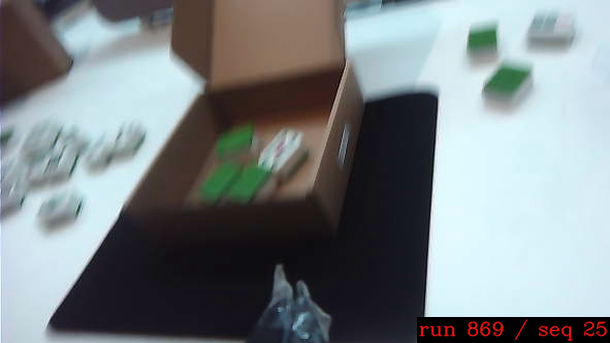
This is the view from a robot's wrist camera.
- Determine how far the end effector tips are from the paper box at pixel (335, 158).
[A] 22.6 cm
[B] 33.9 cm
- [B] 33.9 cm
